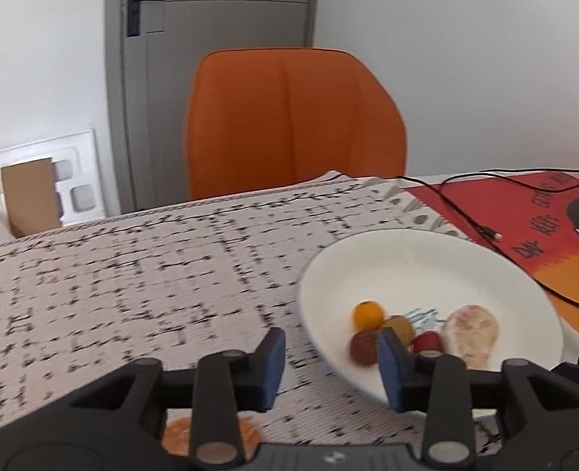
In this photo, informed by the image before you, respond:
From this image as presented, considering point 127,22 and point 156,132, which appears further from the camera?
point 156,132

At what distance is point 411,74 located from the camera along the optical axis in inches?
44.70

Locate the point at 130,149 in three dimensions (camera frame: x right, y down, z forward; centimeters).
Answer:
(-66.8, -35.5, 153.5)

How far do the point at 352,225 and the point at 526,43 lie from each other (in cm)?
72.3

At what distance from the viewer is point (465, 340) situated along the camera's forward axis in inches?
10.22

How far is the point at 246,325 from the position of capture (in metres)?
0.30

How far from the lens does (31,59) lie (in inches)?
46.33

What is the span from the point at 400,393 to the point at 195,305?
0.25m

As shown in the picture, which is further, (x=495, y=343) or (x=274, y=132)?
(x=274, y=132)

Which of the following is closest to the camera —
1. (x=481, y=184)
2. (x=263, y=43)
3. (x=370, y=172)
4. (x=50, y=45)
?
(x=481, y=184)

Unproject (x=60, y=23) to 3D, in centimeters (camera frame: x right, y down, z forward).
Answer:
(-89.3, -79.4, 116.4)

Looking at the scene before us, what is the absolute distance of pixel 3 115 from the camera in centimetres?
122.3

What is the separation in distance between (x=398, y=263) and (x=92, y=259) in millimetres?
299

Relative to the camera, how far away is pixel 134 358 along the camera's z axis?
263mm

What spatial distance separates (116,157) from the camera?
4.990ft

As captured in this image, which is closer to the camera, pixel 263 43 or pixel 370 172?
pixel 370 172

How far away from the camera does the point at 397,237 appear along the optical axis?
0.35 metres

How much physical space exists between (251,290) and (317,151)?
1.753 ft

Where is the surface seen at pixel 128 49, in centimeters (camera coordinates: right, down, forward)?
(-64.4, -71.5, 133.5)

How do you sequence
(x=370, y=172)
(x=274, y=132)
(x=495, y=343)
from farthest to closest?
1. (x=370, y=172)
2. (x=274, y=132)
3. (x=495, y=343)

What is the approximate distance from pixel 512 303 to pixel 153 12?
1547 millimetres

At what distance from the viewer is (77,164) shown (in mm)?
1441

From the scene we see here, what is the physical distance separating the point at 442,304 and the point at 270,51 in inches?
25.22
